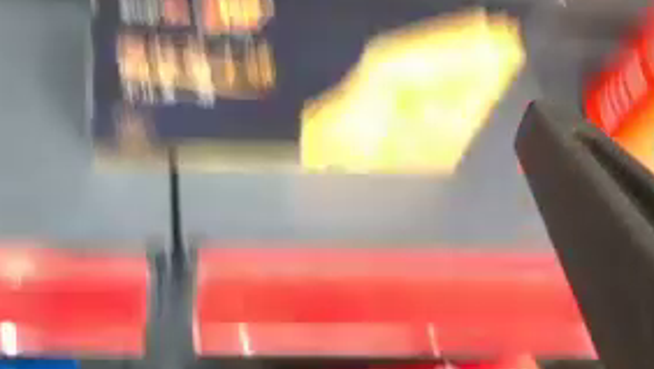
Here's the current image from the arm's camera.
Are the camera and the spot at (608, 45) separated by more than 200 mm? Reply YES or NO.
YES
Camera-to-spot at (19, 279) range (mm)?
274 mm
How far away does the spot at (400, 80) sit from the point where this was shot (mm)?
293 mm
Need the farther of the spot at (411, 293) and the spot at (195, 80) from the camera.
the spot at (411, 293)
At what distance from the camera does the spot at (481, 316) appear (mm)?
332 mm
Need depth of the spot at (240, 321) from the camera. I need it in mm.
305 mm
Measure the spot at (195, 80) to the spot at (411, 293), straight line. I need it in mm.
123 mm
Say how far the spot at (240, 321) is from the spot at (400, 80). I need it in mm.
114 mm
